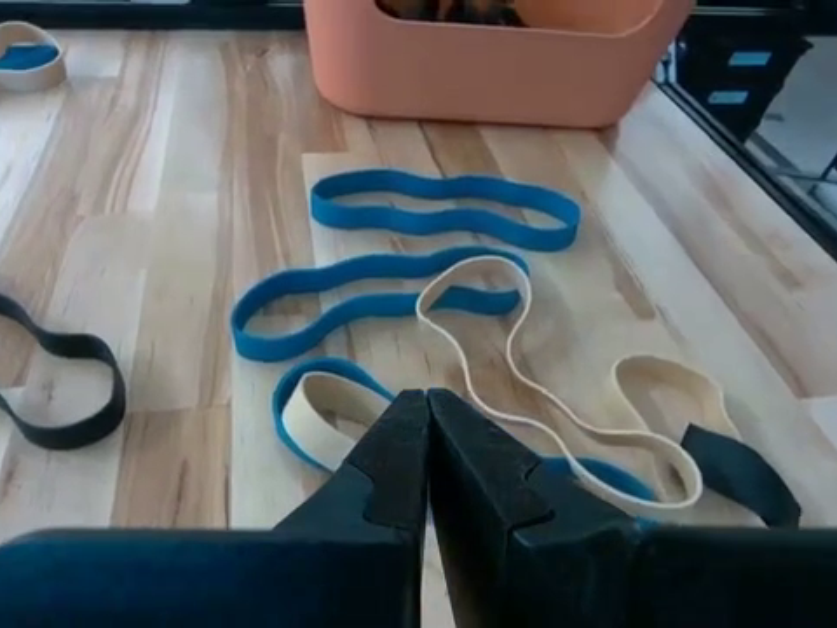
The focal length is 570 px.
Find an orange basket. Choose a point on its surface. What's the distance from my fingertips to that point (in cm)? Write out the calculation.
Where the fingertips would meet: at (430, 417), depth ≈ 11.0 cm
Orange basket: at (558, 72), depth ≈ 38.0 cm
Ahead = object depth - fingertip depth = 38.0 - 11.0 = 27.0 cm
Right of the fingertips ≈ 11.2 cm
Down from the fingertips ≈ -18.6 cm
Total distance = √(ahead² + right² + down²) = √(27.0² + 11.2² + (-18.6)²) = 34.6 cm
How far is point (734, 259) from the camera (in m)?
0.33
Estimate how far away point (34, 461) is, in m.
0.22
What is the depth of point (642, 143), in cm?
41.7
